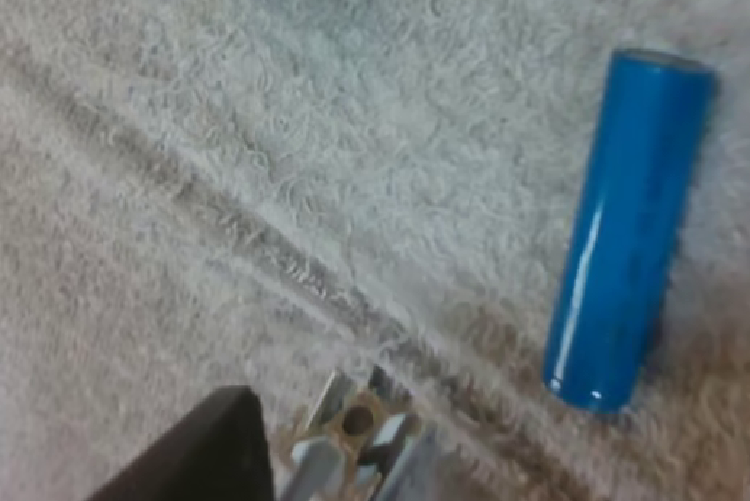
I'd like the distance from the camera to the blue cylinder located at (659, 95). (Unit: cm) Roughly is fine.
~15 cm.
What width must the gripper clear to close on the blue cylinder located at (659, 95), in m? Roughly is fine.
~0.02 m.
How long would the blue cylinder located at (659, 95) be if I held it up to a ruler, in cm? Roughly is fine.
~7 cm.
